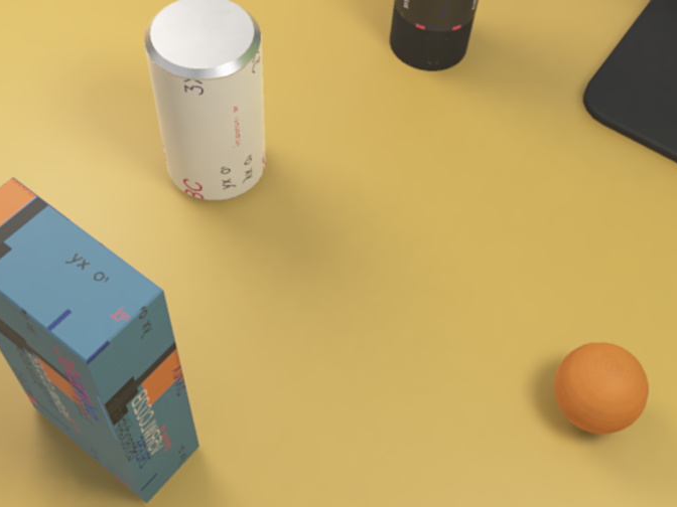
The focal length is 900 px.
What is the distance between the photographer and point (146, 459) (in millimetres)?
449

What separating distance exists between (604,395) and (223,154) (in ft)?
0.868

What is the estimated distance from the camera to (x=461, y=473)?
19.87 inches

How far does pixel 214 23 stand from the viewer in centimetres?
51.5

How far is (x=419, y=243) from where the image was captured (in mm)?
587

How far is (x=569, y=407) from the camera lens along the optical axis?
49.7 cm

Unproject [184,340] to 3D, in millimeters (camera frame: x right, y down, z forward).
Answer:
(-92, 52, 541)

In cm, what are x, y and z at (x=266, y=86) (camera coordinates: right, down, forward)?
(-5.2, -12.2, 65.5)

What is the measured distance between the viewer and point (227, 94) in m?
0.512

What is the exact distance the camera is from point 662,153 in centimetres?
63.3

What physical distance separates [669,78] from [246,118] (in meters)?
0.329

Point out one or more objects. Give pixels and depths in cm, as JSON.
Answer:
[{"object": "box", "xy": [78, 333], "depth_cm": 34.7}, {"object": "ball", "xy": [601, 387], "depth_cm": 48.4}, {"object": "can", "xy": [209, 96], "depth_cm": 50.9}]

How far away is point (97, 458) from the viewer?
49.0cm

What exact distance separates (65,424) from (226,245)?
15.6cm

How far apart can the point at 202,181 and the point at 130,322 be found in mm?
236
